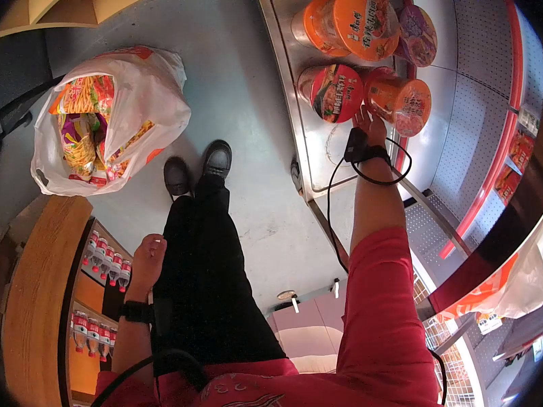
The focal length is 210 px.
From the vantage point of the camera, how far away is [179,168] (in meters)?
0.67

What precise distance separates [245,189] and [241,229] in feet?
0.77

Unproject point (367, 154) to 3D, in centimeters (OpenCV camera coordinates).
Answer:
(17.1, -8.5, 33.4)

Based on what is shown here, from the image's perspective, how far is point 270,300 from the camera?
1.74 meters

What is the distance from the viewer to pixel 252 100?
622 mm

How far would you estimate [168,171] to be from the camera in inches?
26.12

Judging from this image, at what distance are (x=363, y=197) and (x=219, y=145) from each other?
0.53 m

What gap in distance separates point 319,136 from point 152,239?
1.647 ft

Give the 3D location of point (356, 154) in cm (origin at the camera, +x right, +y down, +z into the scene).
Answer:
(14.8, -8.4, 33.2)

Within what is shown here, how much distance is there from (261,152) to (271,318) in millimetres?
1614

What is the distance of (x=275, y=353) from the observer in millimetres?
405

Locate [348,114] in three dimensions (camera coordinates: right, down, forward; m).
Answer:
(0.176, -0.201, 0.420)

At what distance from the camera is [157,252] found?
0.35 meters

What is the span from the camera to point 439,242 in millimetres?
872

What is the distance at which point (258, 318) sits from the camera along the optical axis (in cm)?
43.4

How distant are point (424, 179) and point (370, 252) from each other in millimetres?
978

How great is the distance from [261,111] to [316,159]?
0.25m

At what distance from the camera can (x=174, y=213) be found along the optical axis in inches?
25.98
